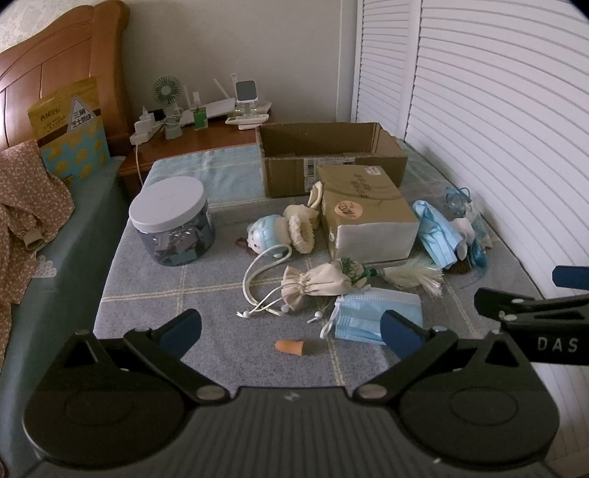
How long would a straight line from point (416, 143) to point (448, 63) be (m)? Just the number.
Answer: 0.22
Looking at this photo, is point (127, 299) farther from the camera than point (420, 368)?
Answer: yes
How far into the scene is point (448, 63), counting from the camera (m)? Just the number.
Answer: 0.37
